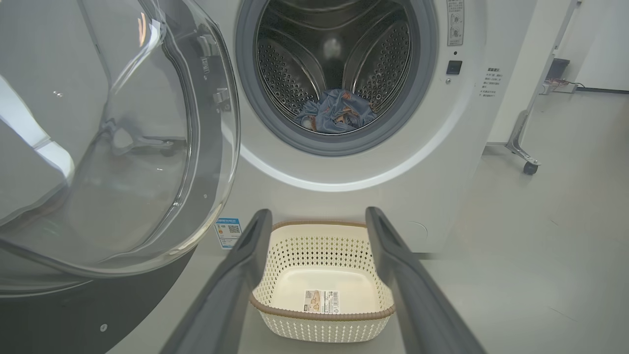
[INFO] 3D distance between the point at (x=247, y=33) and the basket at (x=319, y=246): 439 millimeters
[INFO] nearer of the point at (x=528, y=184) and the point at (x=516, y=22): the point at (x=516, y=22)
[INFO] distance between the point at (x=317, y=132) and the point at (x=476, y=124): 280 millimeters
